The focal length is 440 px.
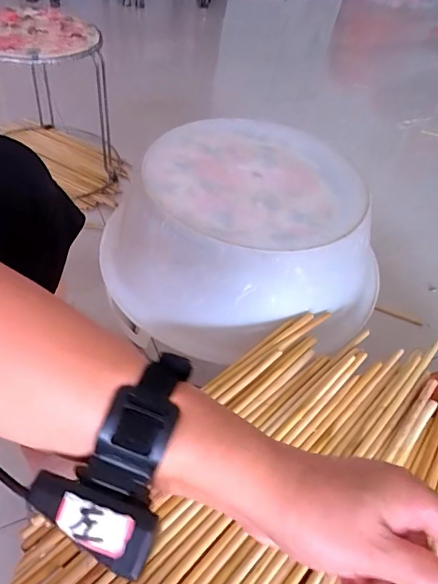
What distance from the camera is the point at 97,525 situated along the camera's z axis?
0.717 feet

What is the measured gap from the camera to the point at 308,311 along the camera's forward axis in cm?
59.6

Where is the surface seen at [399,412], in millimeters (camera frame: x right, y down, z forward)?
(202, 134, 488)

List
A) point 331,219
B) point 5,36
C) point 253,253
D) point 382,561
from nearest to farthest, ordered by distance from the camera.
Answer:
1. point 382,561
2. point 253,253
3. point 331,219
4. point 5,36

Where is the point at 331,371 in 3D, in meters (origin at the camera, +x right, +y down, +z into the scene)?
(0.133, 0.095, 0.520)

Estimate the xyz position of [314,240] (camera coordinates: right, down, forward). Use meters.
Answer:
(0.126, -0.067, 0.572)

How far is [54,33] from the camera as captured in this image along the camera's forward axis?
923 millimetres

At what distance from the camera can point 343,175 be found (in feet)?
2.272

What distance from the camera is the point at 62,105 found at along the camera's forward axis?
46.97 inches

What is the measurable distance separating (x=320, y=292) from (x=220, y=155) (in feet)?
0.924

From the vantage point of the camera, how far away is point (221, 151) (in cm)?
71.1

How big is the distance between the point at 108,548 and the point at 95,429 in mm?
57

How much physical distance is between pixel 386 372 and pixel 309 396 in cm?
10.4

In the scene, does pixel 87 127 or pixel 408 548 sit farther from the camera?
pixel 87 127

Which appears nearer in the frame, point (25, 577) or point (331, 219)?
point (25, 577)

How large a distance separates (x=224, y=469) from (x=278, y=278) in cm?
36.1

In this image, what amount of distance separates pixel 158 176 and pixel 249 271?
0.202m

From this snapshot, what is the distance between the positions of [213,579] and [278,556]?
0.059 m

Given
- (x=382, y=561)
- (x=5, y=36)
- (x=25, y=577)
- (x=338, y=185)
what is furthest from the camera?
(x=5, y=36)

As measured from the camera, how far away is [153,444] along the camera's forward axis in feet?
0.732

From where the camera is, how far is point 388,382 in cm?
51.5

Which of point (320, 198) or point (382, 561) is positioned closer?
point (382, 561)

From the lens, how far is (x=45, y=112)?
1301 millimetres
